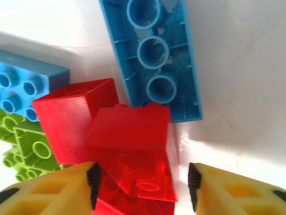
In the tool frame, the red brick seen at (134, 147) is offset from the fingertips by 4 millimeters to the left, 31 millimeters up and 20 millimeters back.
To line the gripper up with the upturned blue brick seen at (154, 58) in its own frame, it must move 56 millimeters up.
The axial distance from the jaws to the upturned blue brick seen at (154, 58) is 12 millimeters.
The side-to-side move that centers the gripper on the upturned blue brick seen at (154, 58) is 4 millimeters to the right.
